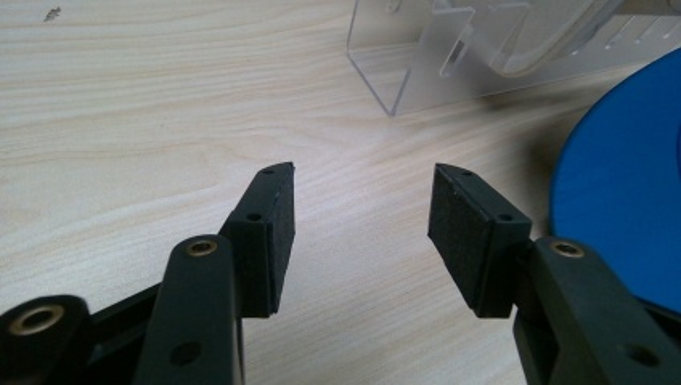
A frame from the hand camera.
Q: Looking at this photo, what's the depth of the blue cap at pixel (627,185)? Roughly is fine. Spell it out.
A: Seventeen centimetres
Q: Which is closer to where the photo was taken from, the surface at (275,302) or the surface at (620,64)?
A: The surface at (275,302)
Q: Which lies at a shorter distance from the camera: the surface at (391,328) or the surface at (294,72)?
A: The surface at (391,328)
